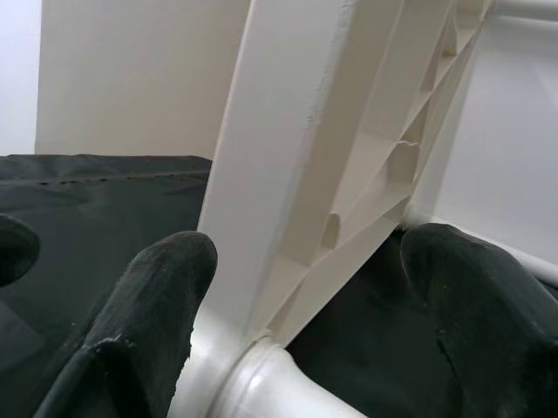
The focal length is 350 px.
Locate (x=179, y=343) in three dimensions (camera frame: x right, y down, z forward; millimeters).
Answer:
(-21, 29, 74)

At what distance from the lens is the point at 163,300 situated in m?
0.07

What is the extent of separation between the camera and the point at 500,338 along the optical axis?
0.06 meters

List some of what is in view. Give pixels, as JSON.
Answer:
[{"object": "white table leg", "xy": [288, 184]}]

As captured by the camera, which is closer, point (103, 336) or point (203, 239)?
point (103, 336)

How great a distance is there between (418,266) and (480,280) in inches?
0.98

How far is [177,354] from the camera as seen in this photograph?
7.3 cm

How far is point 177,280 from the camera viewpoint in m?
0.07

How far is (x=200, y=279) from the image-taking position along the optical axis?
88 millimetres

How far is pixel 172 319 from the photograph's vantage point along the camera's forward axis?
0.07 meters

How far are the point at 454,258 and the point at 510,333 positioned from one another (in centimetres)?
2.0

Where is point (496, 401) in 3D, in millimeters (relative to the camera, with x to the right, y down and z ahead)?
(40, 36, 64)

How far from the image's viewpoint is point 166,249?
0.257 ft

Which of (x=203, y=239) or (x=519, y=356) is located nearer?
(x=519, y=356)

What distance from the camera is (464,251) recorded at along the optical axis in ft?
0.25

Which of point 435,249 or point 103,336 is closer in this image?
point 103,336

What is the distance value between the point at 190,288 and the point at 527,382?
0.216 feet
